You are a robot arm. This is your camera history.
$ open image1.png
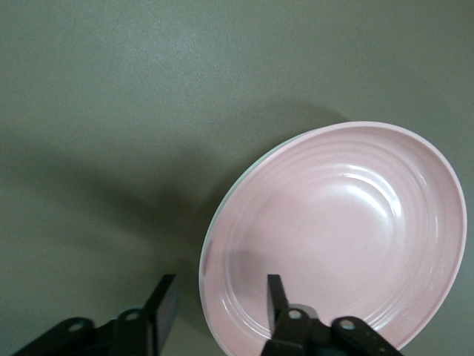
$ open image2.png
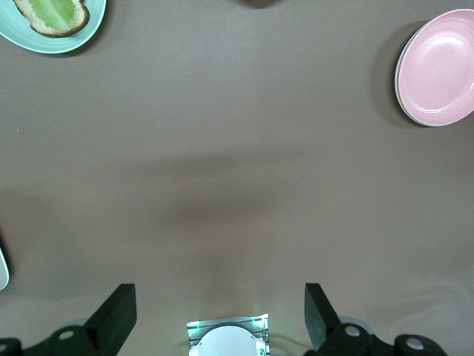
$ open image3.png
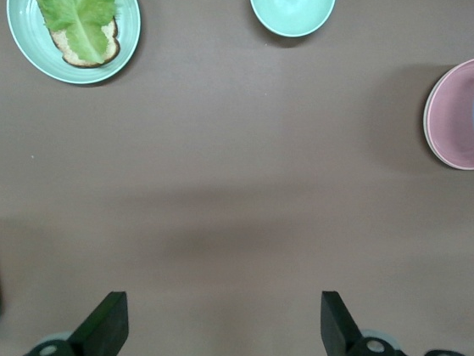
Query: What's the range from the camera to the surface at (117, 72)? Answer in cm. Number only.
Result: 55.6
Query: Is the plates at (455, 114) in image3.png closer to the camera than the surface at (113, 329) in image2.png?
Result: No.
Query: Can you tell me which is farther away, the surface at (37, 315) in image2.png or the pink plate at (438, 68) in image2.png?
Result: surface at (37, 315) in image2.png
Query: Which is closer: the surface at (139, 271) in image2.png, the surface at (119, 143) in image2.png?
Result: surface at (119, 143) in image2.png
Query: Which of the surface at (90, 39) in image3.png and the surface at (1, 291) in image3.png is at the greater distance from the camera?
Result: surface at (1, 291) in image3.png
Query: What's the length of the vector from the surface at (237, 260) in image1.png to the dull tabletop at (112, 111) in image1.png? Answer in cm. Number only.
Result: 12.6
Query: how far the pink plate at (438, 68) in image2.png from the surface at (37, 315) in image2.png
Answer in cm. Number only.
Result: 97.7
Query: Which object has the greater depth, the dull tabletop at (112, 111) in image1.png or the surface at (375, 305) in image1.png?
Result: surface at (375, 305) in image1.png
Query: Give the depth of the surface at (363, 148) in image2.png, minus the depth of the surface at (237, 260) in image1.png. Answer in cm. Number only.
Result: 37.9
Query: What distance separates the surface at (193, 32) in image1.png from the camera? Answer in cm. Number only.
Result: 17.3
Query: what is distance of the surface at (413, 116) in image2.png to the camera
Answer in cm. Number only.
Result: 54.8
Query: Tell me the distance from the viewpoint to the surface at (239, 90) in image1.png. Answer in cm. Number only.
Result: 18.6
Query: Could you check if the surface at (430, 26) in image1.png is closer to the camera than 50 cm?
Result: Yes.
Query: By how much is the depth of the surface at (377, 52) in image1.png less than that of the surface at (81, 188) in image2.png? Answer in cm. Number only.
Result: 35.5
